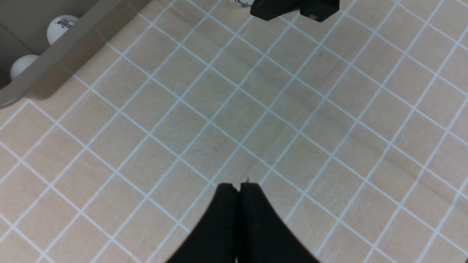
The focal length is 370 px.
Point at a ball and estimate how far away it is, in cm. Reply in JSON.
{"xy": [63, 22], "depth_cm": 34.3}
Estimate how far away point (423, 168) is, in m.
0.369
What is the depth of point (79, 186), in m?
0.350
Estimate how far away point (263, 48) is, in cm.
39.6
